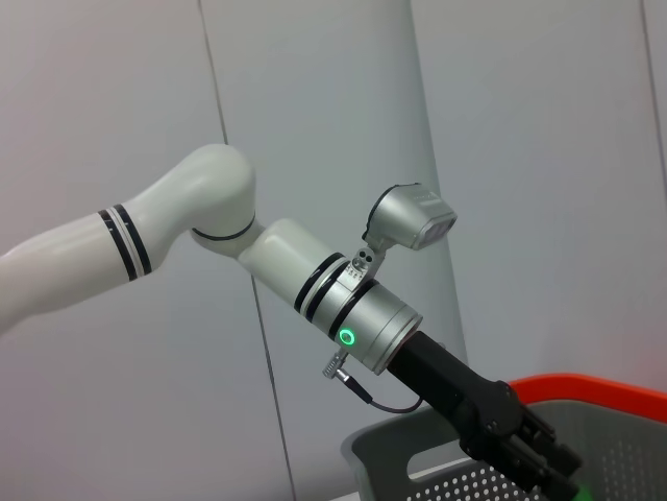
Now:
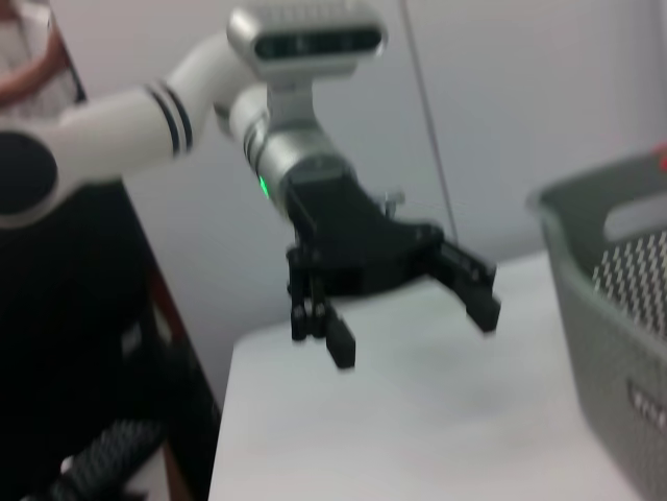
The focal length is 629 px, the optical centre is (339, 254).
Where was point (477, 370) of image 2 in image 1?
out of view
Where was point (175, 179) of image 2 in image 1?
[14, 401]
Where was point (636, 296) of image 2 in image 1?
out of view
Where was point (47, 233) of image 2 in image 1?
out of view
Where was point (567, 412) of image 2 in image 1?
out of view
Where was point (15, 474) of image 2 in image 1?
out of view
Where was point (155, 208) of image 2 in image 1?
out of view
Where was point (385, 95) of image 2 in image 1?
[235, 330]
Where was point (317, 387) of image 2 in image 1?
out of view
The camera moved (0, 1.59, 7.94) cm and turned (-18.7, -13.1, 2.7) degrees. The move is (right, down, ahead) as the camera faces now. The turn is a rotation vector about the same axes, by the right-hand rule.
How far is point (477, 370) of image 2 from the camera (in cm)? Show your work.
Match in image 1: out of view, so can't triangulate
Depth ≈ 62.0 cm
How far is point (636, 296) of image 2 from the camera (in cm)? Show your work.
Match in image 1: out of view, so can't triangulate
Depth ≈ 52.3 cm
